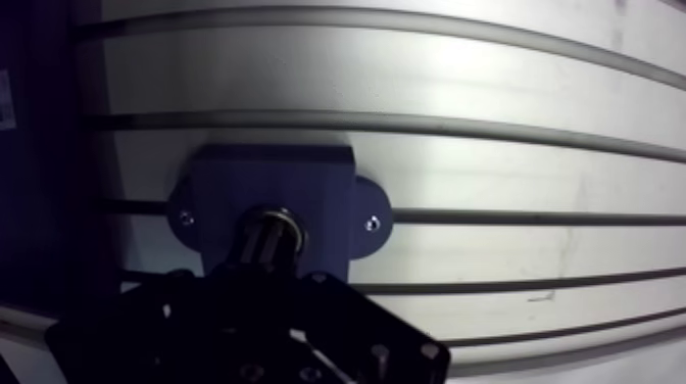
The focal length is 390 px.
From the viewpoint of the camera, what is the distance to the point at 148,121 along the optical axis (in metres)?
0.185

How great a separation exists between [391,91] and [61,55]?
0.167 meters

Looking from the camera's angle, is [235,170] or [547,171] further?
[547,171]

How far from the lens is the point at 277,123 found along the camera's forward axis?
0.187 meters

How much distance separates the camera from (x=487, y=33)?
16.9 cm

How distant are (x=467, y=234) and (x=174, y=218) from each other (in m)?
0.161

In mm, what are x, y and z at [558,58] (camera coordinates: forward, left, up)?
(168, -113, 74)

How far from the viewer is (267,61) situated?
0.557ft

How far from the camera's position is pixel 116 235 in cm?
21.0

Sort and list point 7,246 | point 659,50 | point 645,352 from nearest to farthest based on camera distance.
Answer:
point 659,50 → point 7,246 → point 645,352

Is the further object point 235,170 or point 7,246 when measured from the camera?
point 7,246

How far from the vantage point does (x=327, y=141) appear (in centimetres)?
18.8

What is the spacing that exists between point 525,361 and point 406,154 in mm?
200

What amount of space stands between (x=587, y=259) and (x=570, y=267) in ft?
0.048

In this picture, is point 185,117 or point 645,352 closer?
point 185,117

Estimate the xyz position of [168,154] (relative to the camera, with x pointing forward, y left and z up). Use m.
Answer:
(0.189, 0.088, 0.025)

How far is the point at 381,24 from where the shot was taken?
168mm

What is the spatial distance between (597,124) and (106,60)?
10.53 inches

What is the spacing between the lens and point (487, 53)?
0.169 metres

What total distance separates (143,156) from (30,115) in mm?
78

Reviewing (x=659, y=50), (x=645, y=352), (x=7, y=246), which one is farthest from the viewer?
(x=645, y=352)

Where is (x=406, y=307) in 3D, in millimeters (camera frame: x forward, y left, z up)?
(236, -42, -66)

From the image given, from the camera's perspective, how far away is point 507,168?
0.641ft
